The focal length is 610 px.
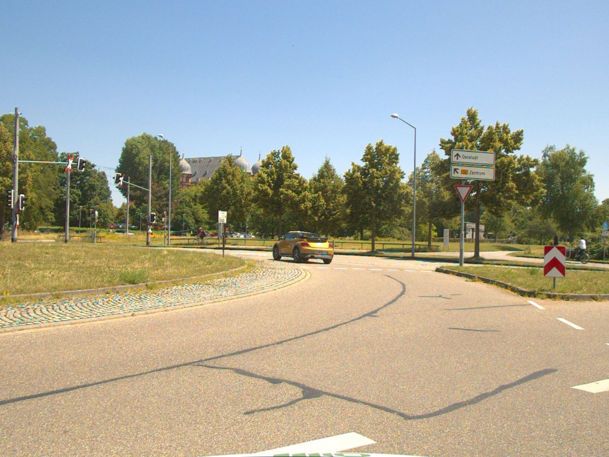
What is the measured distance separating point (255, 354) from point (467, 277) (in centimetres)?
1645

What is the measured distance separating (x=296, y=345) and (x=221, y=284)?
6.97m

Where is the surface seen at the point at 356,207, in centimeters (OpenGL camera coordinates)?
(430, 168, -5151)

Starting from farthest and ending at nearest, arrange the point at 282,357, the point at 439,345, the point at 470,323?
the point at 470,323, the point at 439,345, the point at 282,357

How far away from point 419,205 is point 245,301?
150 feet

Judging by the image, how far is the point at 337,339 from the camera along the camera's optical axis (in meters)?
8.38

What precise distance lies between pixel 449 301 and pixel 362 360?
706 centimetres

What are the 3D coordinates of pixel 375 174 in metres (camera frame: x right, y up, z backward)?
(5.76, 4.12, -49.62)

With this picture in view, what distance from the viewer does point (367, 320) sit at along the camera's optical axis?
10497 millimetres

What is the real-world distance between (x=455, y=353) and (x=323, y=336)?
1826 millimetres

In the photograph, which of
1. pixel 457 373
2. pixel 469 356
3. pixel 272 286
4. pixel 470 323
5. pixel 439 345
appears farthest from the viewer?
pixel 272 286

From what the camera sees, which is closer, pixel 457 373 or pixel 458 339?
pixel 457 373

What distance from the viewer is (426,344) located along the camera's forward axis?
27.4 ft

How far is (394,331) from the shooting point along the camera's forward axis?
30.4 feet

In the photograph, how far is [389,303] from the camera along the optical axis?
13241 mm

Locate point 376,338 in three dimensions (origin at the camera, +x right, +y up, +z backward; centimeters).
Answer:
(101, -146, -863)

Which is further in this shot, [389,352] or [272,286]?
[272,286]

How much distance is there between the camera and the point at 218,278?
1638cm

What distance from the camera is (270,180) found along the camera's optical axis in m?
56.5

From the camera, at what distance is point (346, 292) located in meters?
14.9

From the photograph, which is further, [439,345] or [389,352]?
[439,345]

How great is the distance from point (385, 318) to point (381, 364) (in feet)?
12.8

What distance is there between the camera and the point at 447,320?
10.7m
